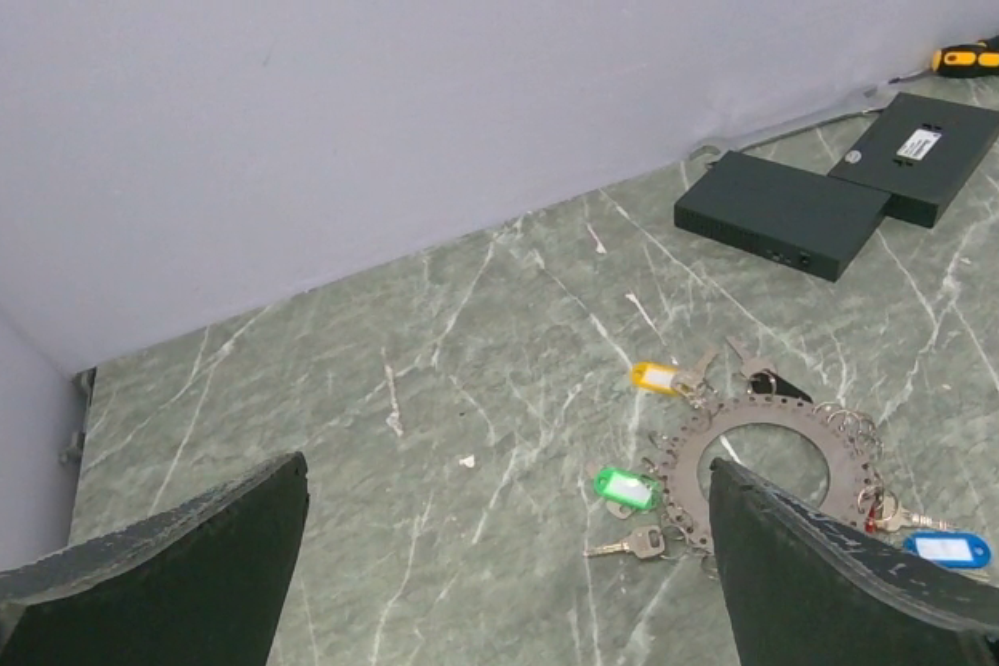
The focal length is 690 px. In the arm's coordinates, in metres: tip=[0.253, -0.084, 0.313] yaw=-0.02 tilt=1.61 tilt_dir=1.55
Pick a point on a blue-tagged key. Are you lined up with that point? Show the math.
Blue-tagged key: at (953, 548)
Spot straight below the gripper: below the image
Offset right in the image ≈ 0.215 m
Offset up in the image ≈ 0.119 m
Image right, in the arm's axes = (cos(yaw), sin(yaw)) = (cos(-0.02), sin(-0.02)) = (1.000, -0.020)
Image up, in the arm's axes = (-sin(yaw), cos(yaw)) = (0.020, 1.000)
Move = offset right × image right + offset up × image up = 0.215 × (1.000, -0.020) + 0.119 × (0.020, 1.000) = (0.217, 0.115) m
Goal = tip + move = (0.253, -0.084) + (0.217, 0.115) = (0.470, 0.031) m
Distance to move = √(0.217² + 0.115²) = 0.246 m
Lined up (within 0.02 m)? 0.246 ≥ 0.02, so no
